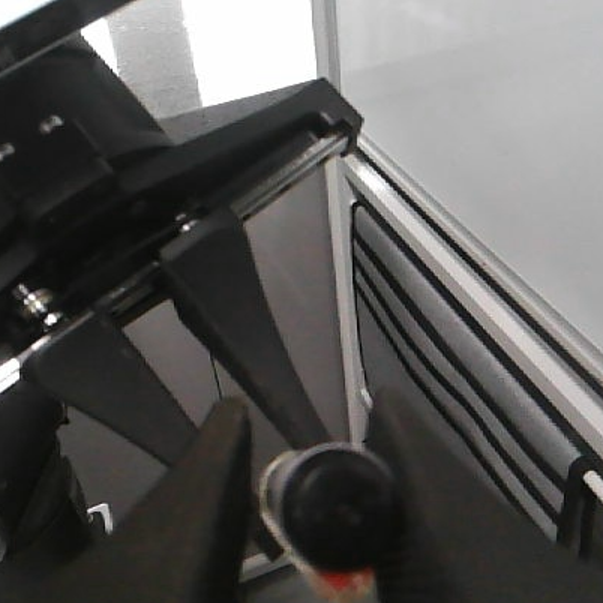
> Distance between end-effector fingertips and the dark-capped pen located at (332, 506), in cm?
3.3 cm
